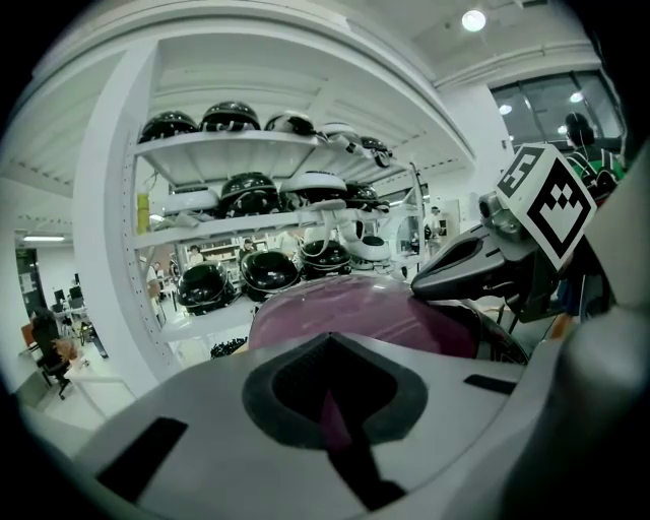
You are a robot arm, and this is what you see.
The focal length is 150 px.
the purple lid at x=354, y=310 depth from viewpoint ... 0.153 meters.
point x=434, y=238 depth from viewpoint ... 3.376 meters.
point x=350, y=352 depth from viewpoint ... 0.081 meters.
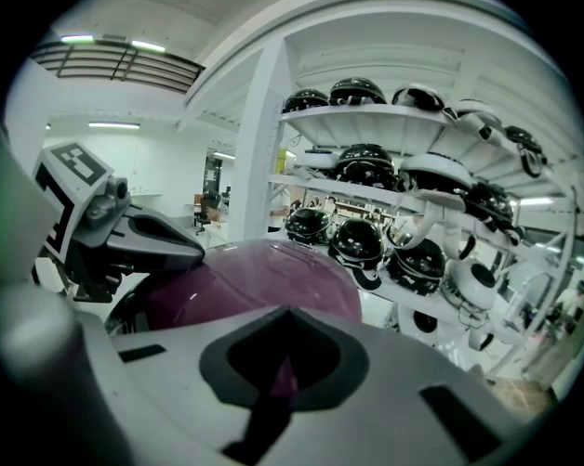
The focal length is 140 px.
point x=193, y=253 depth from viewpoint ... 0.133 meters.
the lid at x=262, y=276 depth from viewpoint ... 0.148 meters.
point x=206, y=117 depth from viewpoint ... 2.150 meters.
